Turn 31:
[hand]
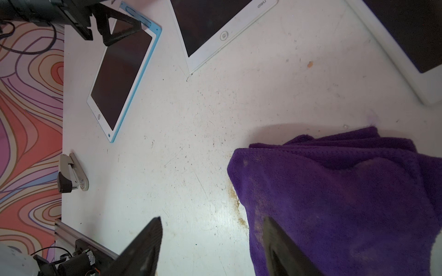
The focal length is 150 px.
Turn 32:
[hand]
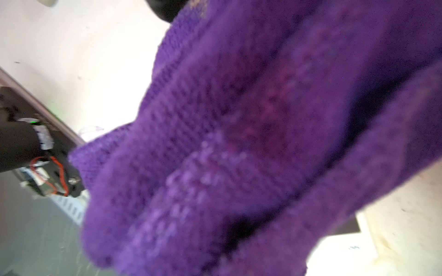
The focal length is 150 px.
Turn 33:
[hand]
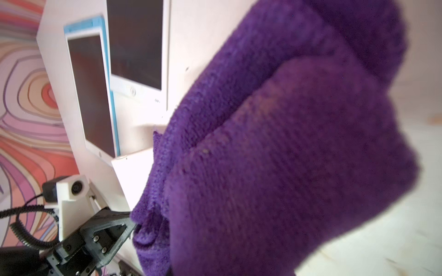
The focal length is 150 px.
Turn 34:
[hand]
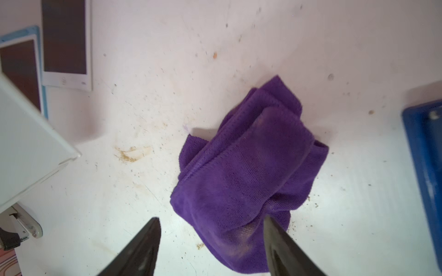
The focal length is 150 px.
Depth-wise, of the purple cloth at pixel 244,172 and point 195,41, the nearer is the purple cloth at pixel 244,172.
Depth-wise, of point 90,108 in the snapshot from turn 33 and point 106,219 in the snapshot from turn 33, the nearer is point 106,219 in the snapshot from turn 33.
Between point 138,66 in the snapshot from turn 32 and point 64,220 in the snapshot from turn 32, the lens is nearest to point 138,66 in the snapshot from turn 32.
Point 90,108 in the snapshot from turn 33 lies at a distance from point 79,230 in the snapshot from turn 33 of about 25.5 centimetres.
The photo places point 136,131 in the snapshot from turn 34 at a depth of 24.8 centimetres.
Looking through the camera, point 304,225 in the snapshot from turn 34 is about 17.7 centimetres away.
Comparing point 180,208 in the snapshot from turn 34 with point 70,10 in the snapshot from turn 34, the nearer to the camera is point 180,208 in the snapshot from turn 34.
